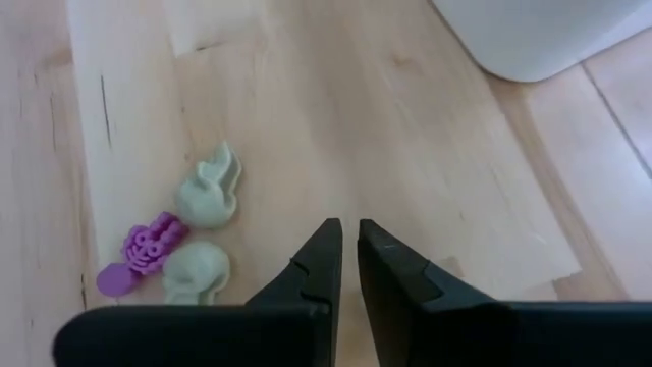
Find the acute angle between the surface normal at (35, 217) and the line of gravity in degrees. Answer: 0
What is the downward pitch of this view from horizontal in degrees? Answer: 75
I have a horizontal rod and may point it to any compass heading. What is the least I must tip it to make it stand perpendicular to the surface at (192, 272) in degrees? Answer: 75
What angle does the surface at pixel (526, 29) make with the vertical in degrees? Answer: 82
